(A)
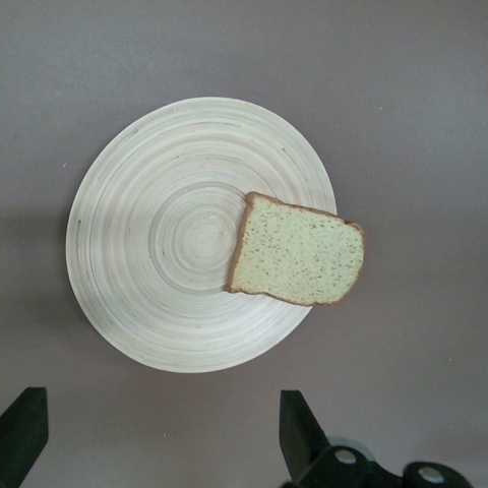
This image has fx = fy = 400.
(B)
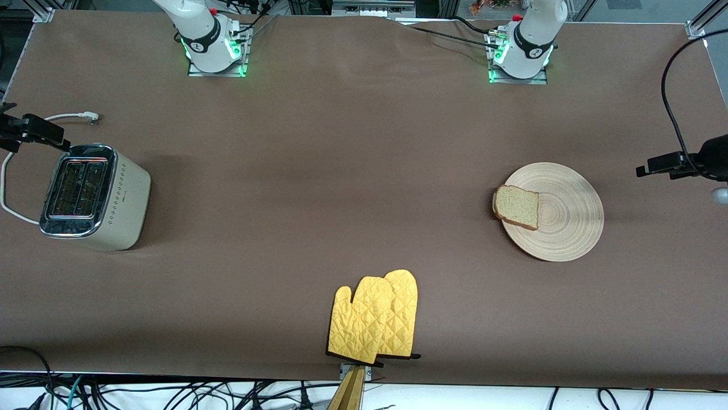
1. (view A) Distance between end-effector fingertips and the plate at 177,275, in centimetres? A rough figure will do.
29 centimeters
